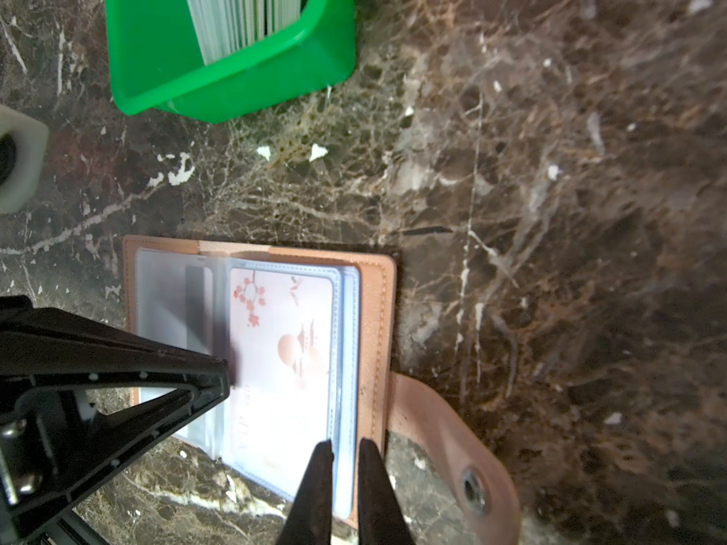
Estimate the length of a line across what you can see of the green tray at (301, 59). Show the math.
Physical span ≈ 9.3 cm
Opposite edges: (109, 61), (355, 61)
Apparent span = 355 - 109 = 246 px
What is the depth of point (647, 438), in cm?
8.5
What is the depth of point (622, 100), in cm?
8.3
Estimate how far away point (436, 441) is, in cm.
10.7
